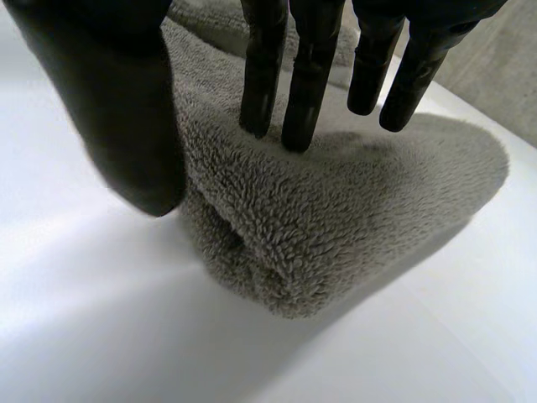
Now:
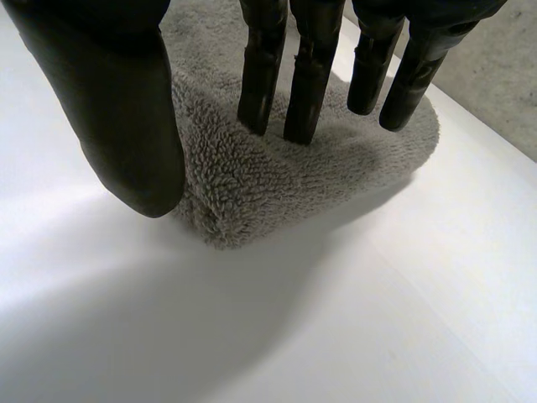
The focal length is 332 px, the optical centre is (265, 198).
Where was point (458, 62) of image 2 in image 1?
[505, 85]
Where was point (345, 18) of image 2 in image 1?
hidden
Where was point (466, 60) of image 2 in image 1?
[514, 83]
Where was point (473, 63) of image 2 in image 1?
[523, 86]
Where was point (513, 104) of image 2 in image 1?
out of view
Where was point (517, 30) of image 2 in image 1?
out of view
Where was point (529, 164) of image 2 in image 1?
out of view
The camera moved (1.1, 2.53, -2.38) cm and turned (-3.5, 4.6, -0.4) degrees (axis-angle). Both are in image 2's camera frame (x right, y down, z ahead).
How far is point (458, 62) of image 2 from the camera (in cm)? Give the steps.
In image 1: (505, 85)
Lens distortion: small
Corrected for the turn = (505, 85) rotated by (3.5, -4.6, 0.4) degrees = (472, 70)
Disparity in x = 472 - 458 = 14 px
Pixels from centre = 472 - 265 = 207 px
Depth = (focal length · move right - pixels from centre · move ahead) / disparity = (332 · 1.1 - 207 · (-2.38)) / 14 = (365.2 - (-492.66)) / 14 = 857.86 / 14 = 61.3 cm
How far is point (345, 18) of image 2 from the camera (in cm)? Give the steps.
In image 1: hidden, so can't triangulate
Estimated depth ≈ 71.5 cm
